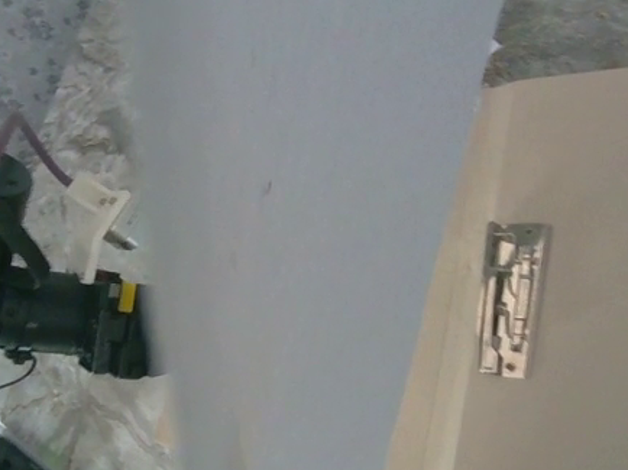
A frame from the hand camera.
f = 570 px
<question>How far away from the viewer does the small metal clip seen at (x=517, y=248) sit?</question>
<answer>~36.7 centimeters</answer>
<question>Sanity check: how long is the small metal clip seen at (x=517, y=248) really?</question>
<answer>~10.0 centimeters</answer>
